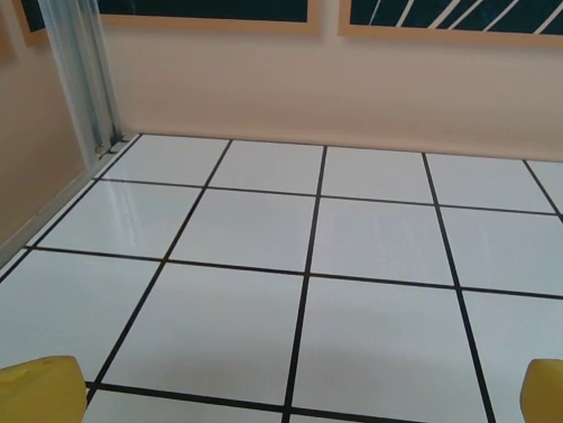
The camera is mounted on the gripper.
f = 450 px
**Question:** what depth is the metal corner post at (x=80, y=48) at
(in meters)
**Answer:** 0.46

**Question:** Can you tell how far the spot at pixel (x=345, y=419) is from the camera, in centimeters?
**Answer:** 21

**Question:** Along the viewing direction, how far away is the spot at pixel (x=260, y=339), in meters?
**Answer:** 0.25

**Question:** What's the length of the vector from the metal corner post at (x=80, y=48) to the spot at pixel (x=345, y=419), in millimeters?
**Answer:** 432

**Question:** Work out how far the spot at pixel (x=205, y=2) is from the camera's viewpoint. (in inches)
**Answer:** 17

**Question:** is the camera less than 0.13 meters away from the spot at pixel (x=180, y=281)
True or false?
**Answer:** False.

